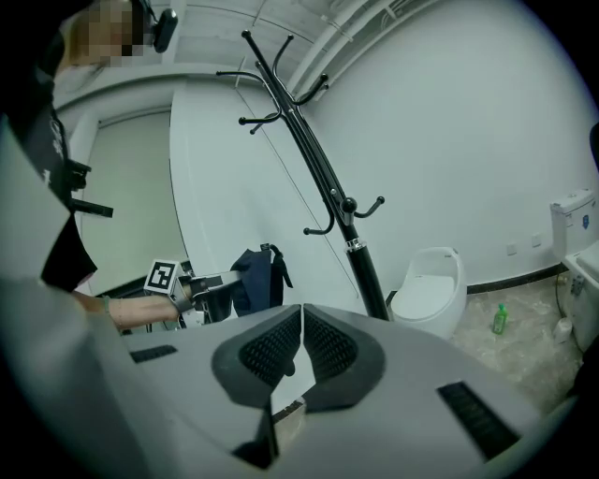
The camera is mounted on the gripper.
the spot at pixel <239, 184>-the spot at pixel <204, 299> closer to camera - The spot at pixel <204, 299>
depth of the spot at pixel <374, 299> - 30.2 cm
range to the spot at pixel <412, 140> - 88.4 cm
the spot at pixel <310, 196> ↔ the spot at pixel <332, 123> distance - 109.9 cm
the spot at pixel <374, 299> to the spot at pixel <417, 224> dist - 123.7 cm
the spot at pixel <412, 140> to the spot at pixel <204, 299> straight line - 162.4 cm
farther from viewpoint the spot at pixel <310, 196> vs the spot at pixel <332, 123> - The spot at pixel <332, 123>
